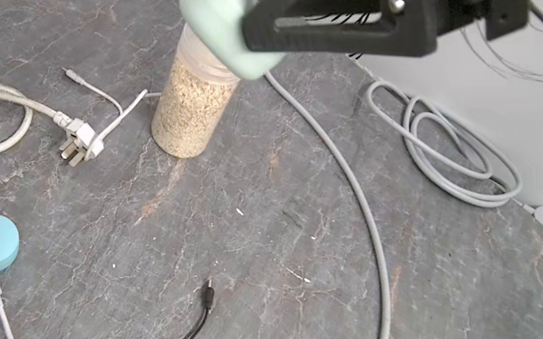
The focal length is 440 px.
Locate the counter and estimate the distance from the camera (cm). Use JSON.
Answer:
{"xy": [261, 229], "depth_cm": 45.6}

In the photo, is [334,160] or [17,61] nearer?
[17,61]

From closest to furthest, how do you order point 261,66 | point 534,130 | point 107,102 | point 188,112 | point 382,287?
point 261,66 < point 188,112 < point 107,102 < point 382,287 < point 534,130

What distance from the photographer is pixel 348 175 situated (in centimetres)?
55.2

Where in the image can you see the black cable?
[209,297]

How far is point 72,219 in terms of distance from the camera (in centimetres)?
36.5

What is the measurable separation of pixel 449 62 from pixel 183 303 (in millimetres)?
508

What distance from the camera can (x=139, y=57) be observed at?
510 millimetres

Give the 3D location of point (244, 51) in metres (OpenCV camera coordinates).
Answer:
(-0.015, -0.052, 0.214)

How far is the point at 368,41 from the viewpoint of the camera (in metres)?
0.201

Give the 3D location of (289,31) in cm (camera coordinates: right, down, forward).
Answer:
(0.5, -5.5, 20.1)

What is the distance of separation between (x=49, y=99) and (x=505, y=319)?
20.78 inches

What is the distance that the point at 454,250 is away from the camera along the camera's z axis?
0.565 meters

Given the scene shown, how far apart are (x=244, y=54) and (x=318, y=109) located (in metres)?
0.391

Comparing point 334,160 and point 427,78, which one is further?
point 427,78

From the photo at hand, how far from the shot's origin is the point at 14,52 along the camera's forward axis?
430 mm

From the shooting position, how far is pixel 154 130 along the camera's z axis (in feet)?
1.472

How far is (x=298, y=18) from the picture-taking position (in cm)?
20.6

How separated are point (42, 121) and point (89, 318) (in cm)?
19.3
